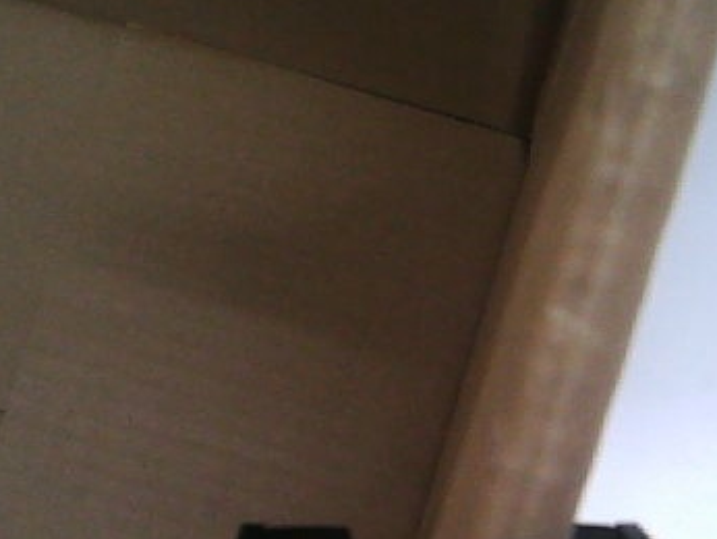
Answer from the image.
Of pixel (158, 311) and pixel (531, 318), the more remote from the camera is pixel (158, 311).
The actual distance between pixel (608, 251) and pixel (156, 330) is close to 26.3 centimeters.
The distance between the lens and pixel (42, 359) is 32.6 centimeters.
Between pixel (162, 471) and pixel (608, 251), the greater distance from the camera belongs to pixel (162, 471).
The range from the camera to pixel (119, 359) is 32.3 centimeters.
